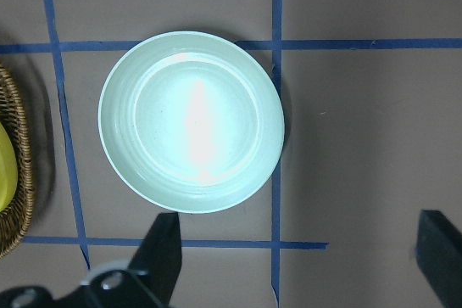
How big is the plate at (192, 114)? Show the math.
Real span ≈ 19.6 cm
Edge pixels: (98, 122), (283, 122)
Span in the image = 283 - 98 = 185 px
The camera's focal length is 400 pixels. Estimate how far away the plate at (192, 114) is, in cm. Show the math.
Distance = focal length × real span / span in the image = 400 × 19.6 / 185 = 42.4 cm
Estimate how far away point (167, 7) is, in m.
0.408
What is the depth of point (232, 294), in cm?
49.7
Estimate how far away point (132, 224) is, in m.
0.477
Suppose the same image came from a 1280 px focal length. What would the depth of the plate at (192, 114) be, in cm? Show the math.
Distance = focal length × real span / span in the image = 1280 × 19.6 / 185 = 135.6 cm
